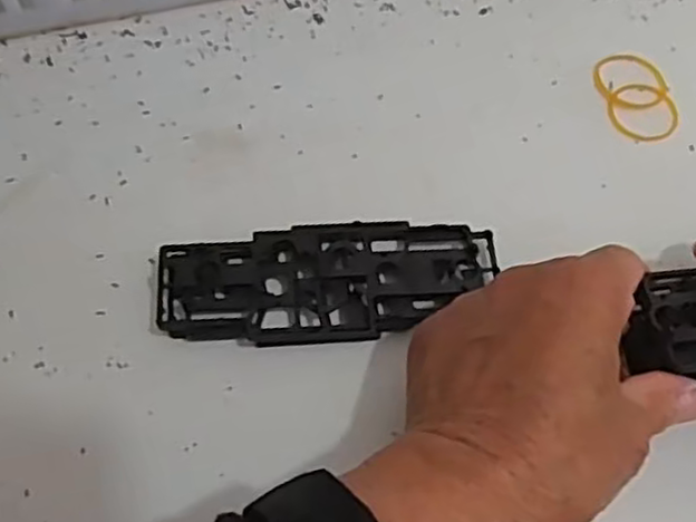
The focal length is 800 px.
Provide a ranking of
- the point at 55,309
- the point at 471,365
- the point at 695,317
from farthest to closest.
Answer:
1. the point at 55,309
2. the point at 695,317
3. the point at 471,365

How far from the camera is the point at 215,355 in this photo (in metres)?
0.300

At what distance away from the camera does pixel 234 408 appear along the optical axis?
29.3 centimetres

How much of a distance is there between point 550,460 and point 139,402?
0.153 meters

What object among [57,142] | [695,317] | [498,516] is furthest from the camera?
[57,142]

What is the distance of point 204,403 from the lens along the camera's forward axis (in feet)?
0.960

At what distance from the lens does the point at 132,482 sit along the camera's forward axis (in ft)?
0.911

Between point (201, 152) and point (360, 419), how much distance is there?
13.2 cm

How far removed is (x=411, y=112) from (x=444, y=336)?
0.432 feet

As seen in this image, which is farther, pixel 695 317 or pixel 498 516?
pixel 695 317

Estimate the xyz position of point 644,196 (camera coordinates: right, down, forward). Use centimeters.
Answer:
(12.6, -2.7, 34.1)

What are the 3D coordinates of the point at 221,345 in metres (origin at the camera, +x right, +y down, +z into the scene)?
(-0.048, 0.032, 0.303)

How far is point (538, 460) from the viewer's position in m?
0.207

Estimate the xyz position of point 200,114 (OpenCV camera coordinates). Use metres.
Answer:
(-0.064, -0.064, 0.347)

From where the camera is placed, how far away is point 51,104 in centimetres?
34.5

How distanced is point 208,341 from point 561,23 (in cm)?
22.3

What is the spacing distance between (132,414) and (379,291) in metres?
0.102

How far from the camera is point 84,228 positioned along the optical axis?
320 mm

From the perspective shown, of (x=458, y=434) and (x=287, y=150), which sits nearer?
(x=458, y=434)

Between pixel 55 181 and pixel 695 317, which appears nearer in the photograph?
pixel 695 317

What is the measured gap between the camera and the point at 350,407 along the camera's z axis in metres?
0.295

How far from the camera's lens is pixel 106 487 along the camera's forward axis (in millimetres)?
277

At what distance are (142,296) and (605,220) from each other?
0.627ft
